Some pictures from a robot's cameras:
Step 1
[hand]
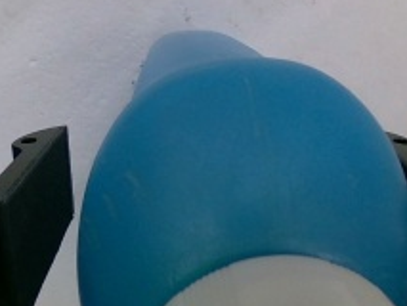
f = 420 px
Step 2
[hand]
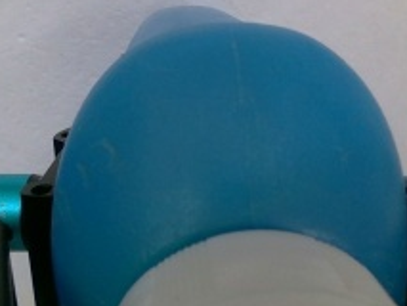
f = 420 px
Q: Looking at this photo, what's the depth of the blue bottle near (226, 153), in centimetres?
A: About 6.9 cm
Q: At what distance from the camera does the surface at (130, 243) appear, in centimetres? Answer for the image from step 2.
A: About 6.6 cm
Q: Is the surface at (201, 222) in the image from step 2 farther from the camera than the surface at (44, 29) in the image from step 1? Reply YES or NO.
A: NO
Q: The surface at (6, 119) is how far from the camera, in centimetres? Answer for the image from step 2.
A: About 21.0 cm
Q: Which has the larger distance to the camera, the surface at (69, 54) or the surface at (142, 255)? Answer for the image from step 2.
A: The surface at (69, 54)
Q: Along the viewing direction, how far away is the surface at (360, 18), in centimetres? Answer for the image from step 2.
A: About 21.0 cm
